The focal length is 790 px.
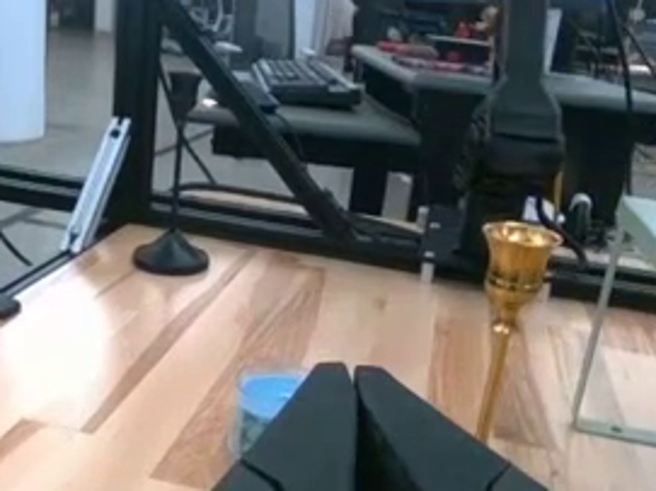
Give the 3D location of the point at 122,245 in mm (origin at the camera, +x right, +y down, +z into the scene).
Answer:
(-197, 0, 733)

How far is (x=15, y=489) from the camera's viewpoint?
1.212ft

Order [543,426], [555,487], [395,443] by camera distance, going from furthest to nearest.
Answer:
1. [543,426]
2. [555,487]
3. [395,443]

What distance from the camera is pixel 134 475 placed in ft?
1.299

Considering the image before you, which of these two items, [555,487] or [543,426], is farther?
[543,426]

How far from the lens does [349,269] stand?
74.5 cm

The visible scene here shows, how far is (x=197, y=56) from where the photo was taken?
0.734m

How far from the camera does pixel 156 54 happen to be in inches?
29.74

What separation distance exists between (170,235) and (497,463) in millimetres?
674

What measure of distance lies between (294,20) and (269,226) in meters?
3.348

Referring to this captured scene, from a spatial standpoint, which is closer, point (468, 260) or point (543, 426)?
point (543, 426)

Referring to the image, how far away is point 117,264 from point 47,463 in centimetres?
30.7

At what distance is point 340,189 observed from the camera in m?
1.148

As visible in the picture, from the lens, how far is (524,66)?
70.8 cm

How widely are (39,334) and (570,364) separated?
0.391 meters

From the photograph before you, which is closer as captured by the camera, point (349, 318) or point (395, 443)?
point (395, 443)

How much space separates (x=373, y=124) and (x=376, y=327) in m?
0.579

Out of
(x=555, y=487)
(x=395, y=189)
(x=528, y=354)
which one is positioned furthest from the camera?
(x=395, y=189)

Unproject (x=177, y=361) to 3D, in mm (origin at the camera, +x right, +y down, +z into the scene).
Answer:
(-103, 79, 523)

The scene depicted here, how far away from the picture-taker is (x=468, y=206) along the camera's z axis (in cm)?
75.2

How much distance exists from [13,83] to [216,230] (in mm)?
3088

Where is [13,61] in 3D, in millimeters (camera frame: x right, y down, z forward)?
(-1429, -833, 3458)

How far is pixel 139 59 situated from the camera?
753 millimetres
